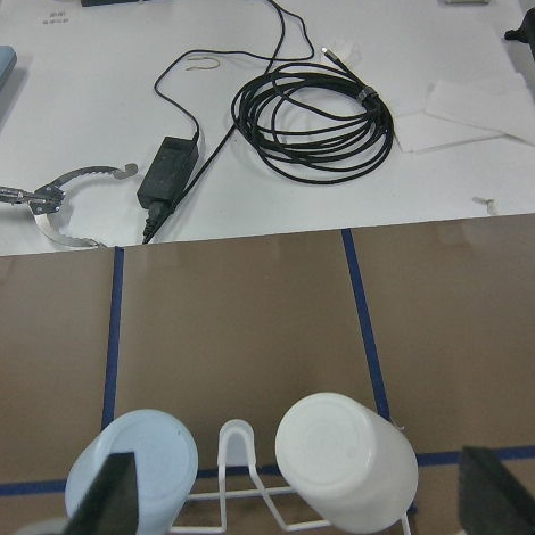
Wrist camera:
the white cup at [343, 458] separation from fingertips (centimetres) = 13
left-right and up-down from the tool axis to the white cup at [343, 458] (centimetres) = 3 right, 6 down
